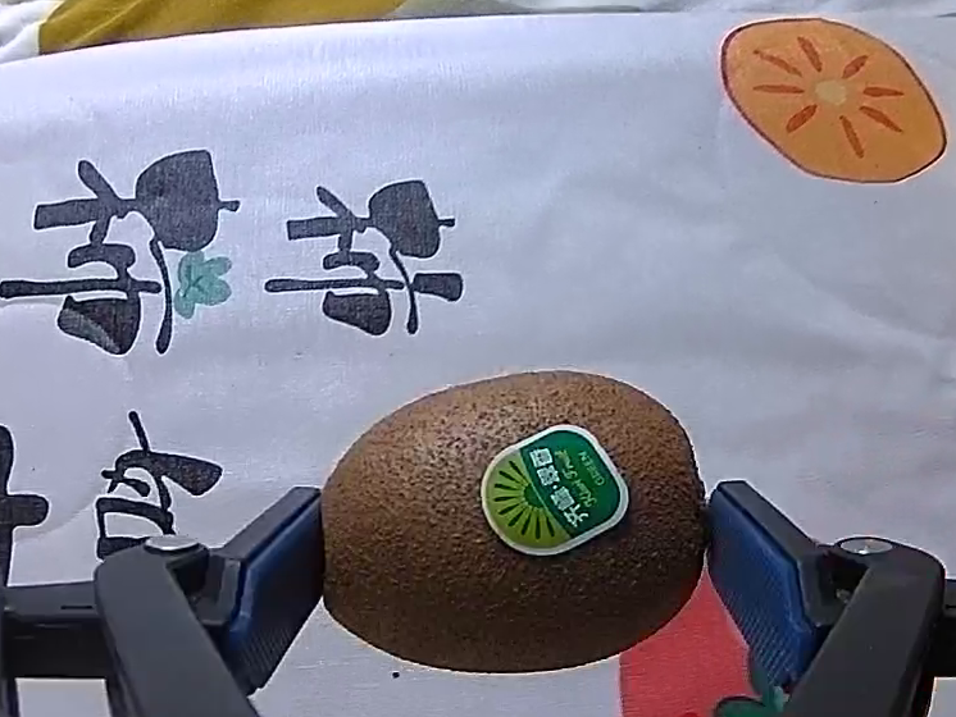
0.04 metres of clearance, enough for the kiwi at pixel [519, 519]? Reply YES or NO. NO
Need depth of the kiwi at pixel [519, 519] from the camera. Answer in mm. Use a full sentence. The kiwi at pixel [519, 519] has a depth from the camera of 129 millimetres.
